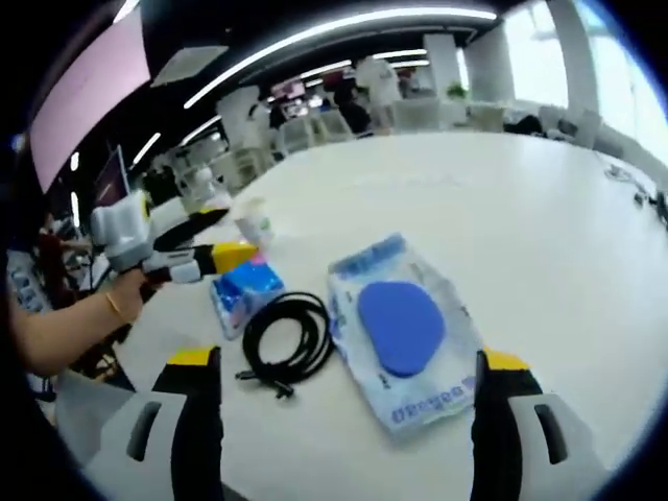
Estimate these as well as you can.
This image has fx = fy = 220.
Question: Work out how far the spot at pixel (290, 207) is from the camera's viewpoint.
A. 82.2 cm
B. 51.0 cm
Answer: B.

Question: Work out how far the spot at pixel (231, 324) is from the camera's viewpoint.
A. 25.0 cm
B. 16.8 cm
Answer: A.

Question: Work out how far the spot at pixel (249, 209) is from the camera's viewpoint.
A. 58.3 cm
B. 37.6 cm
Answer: B.

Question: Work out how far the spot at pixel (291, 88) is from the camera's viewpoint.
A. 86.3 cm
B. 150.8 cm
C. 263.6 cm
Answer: C.

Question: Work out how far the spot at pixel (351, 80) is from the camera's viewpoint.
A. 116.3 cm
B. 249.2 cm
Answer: B.

